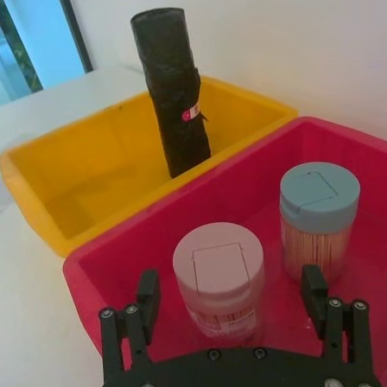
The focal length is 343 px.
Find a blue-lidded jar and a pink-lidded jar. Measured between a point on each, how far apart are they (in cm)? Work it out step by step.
Blue-lidded jar: at (319, 218), depth ≈ 20.5 cm
Pink-lidded jar: at (220, 277), depth ≈ 17.4 cm
Gap across the image ≈ 6.7 cm
Depth gap = 20.5 - 17.4 = 3.1 cm
Distance = sqrt(gap across the image^2 + depth gap^2) = sqrt(6.7^2 + 3.1^2) = 7.4 cm
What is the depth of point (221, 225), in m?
0.20
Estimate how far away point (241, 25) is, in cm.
39.7
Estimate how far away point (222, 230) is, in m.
0.20
